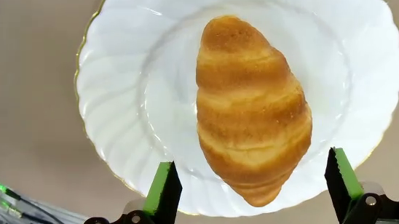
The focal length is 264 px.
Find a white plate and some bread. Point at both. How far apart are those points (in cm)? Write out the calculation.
White plate: at (114, 70), depth ≈ 14.5 cm
Bread: at (252, 106), depth ≈ 13.0 cm
Offset across the image ≈ 8.1 cm
Depth offset = 14.5 − 13.0 = 1.5 cm
Distance = √(offset across the image² + depth offset²) = √(8.1² + 1.5²) = 8.2 cm
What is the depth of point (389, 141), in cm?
21.8
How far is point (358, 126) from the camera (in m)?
0.183
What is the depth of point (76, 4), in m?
0.133
